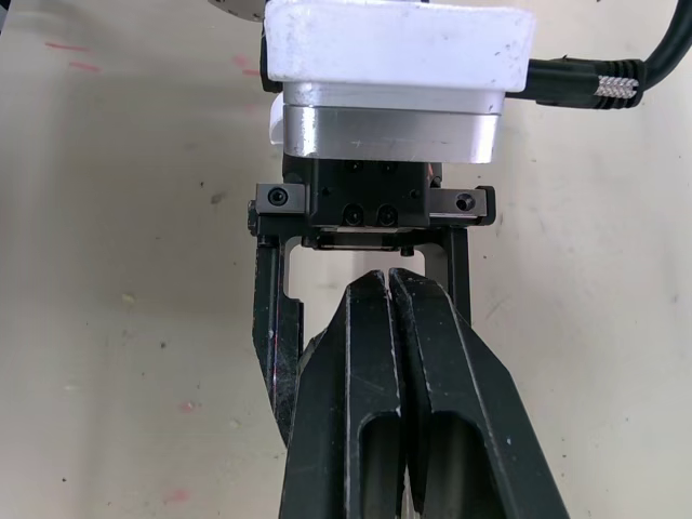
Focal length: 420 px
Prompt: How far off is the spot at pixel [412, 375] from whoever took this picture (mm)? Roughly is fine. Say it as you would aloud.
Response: sixty-five millimetres

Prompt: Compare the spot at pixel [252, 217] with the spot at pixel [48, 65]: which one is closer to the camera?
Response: the spot at pixel [252, 217]

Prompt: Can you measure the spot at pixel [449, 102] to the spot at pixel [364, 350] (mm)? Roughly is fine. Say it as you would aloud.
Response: forty-seven millimetres

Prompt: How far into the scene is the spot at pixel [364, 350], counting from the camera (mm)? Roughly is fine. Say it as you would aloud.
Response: sixty-five millimetres

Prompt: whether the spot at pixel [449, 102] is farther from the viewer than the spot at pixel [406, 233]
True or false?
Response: false

